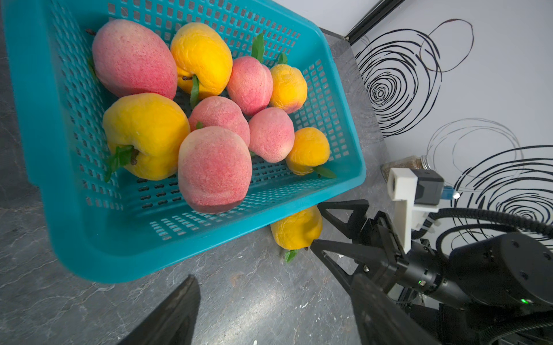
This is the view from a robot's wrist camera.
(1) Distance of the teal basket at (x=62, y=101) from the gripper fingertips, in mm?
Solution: 162
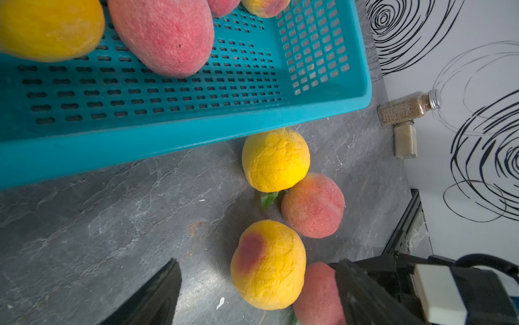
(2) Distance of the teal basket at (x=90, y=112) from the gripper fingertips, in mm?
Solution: 171
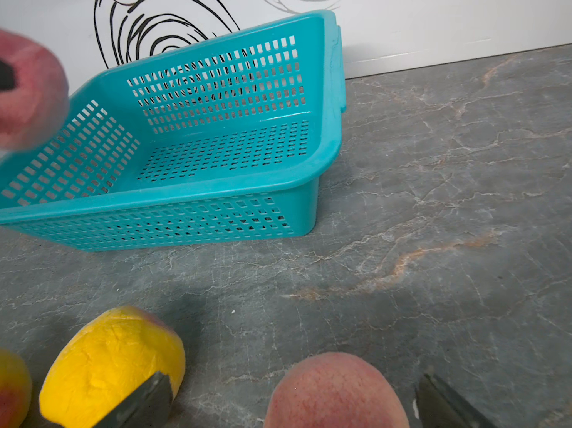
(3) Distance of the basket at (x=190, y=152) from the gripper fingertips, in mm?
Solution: 351
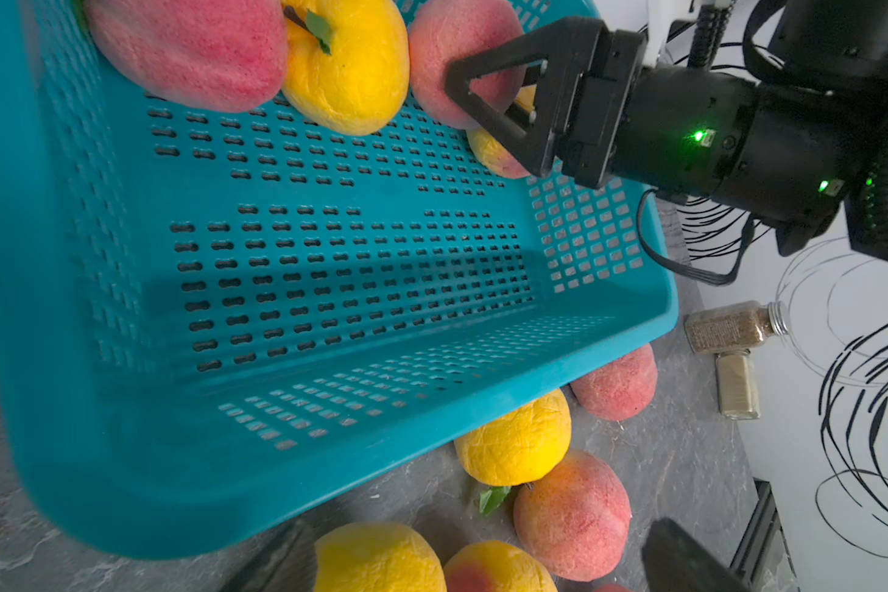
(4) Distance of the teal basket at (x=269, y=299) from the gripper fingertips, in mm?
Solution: 172
